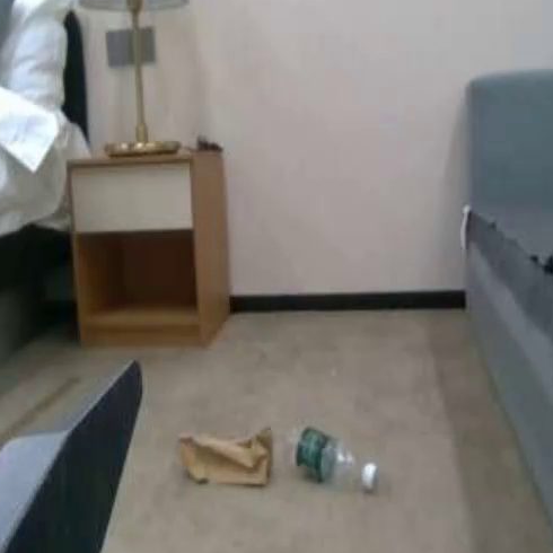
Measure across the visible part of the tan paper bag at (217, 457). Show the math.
Real size: about 16.9 cm
Edges: (181, 457), (271, 457)
Size in the image = 271 - 181 = 90 px
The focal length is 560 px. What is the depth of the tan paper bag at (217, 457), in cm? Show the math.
Distance from the camera = focal length * real size / size in the image = 560 * 16.9 / 90 = 105.2 cm
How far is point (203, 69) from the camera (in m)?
1.853
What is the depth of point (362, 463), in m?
0.967
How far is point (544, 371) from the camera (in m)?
0.752
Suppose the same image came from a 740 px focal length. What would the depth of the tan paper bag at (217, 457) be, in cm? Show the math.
Distance from the camera = focal length * real size / size in the image = 740 * 16.9 / 90 = 139.0 cm
